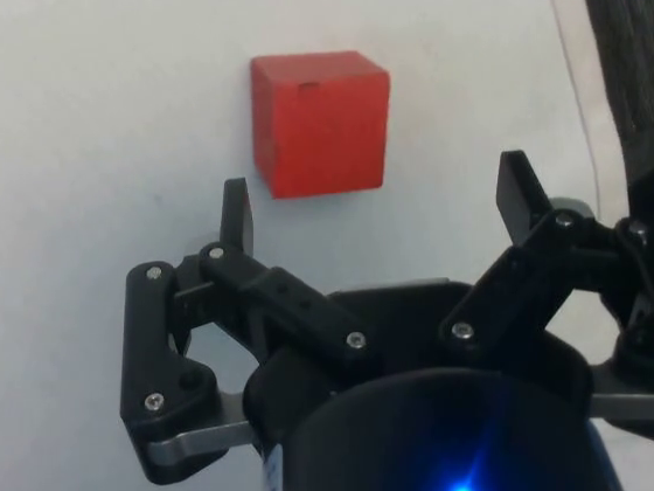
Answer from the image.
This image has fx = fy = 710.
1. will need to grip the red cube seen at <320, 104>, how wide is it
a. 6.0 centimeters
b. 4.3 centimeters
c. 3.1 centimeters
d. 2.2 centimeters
a. 6.0 centimeters
